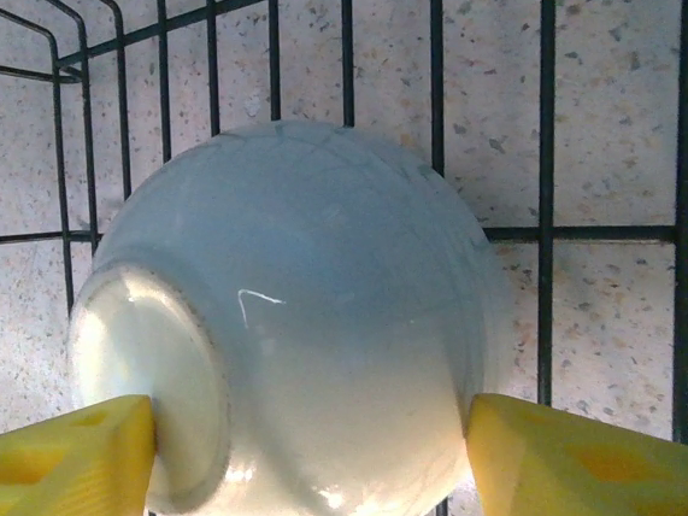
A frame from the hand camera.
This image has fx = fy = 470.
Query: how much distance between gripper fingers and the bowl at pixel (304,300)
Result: ~2.8 cm
